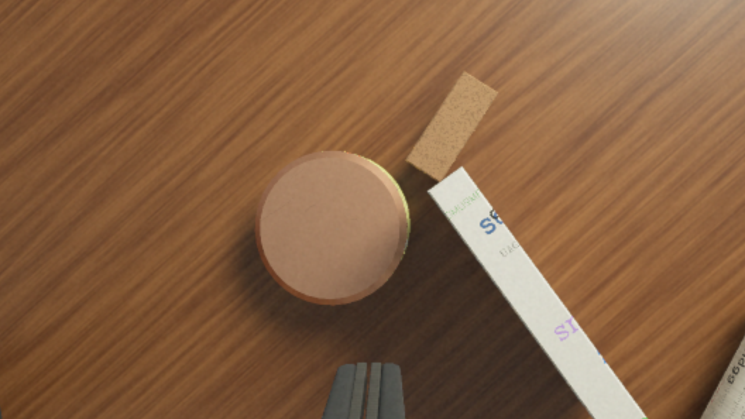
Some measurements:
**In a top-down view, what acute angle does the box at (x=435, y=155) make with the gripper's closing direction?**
Approximately 56°.

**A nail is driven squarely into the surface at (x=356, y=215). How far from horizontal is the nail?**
Approximately 90°.

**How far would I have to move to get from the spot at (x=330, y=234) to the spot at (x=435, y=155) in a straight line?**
Approximately 7 cm.

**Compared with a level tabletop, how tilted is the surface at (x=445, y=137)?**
Approximately 0°.

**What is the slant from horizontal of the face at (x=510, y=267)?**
Approximately 0°.

